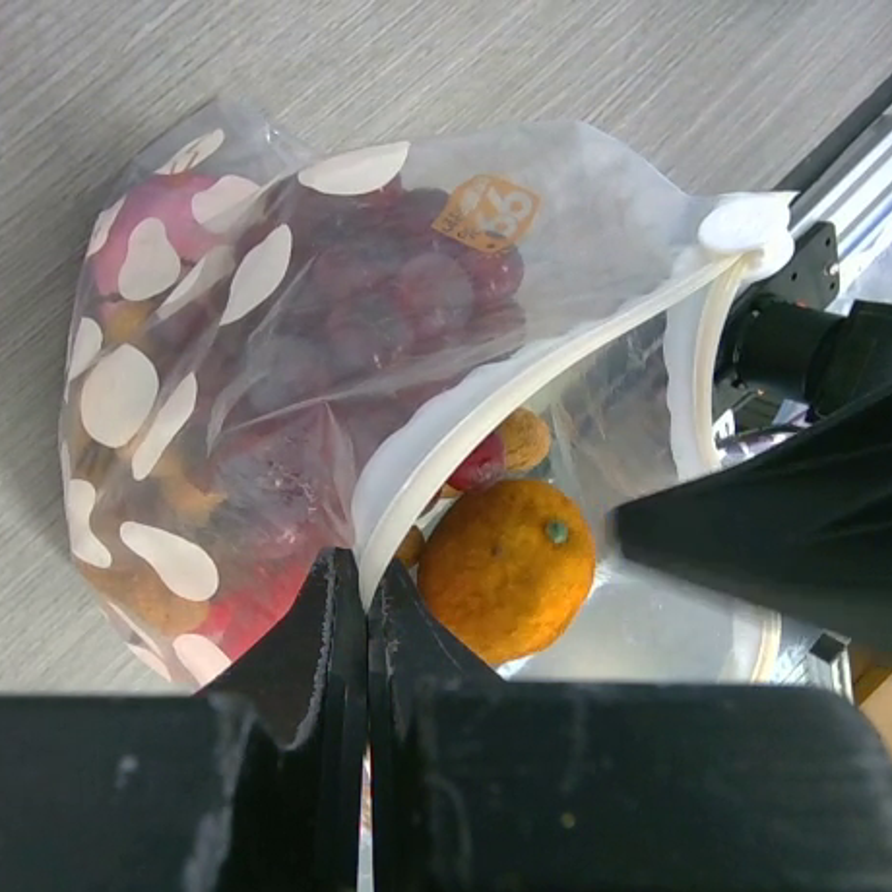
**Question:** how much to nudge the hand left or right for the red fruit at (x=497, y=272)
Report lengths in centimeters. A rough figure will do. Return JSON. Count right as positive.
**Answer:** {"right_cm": 3}

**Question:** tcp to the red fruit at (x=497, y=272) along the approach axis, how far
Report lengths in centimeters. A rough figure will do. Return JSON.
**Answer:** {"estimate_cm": 5}

